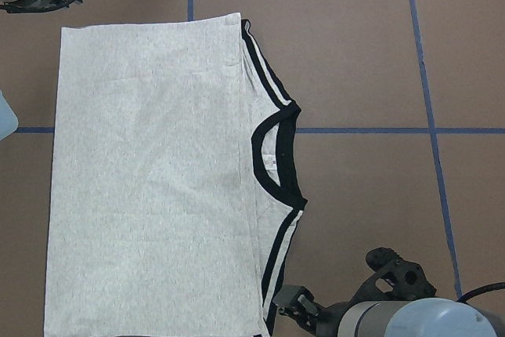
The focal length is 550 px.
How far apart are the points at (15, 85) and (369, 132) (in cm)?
59.7
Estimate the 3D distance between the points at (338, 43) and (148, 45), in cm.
33.5
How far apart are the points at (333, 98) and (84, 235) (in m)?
0.47
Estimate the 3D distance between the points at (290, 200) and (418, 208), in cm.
20.2
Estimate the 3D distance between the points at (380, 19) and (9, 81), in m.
0.66
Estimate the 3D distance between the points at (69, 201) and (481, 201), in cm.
64.3
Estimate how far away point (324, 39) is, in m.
0.97
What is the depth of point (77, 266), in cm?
81.5
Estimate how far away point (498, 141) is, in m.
0.90
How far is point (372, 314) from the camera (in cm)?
51.6
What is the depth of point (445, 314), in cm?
43.2
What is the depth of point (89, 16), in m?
0.98
